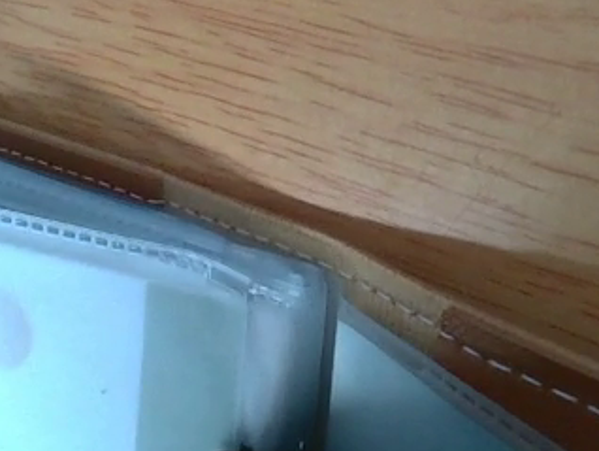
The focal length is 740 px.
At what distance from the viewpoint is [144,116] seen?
9.9 cm

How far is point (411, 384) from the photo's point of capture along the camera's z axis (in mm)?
82

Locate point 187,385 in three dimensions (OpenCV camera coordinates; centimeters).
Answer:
(-1.4, 2.0, 9.0)

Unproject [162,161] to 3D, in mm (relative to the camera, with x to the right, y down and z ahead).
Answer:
(-18, -9, 99)

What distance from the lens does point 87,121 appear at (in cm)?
10.5

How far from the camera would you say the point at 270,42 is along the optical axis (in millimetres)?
86

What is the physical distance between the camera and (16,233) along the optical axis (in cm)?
9.1

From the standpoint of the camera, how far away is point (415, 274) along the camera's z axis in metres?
0.083

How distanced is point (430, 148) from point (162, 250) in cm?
3.4

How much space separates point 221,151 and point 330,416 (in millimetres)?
35

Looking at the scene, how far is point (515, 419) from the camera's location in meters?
0.076

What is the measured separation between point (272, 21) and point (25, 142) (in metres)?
0.047

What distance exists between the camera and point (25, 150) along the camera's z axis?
0.110 meters

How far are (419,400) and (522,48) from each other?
0.038 meters

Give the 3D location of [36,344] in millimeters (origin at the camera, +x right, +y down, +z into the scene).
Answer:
(-35, 16, 96)

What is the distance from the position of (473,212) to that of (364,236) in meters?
0.013

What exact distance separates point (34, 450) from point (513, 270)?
6.9 cm

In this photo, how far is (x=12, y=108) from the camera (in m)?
0.114
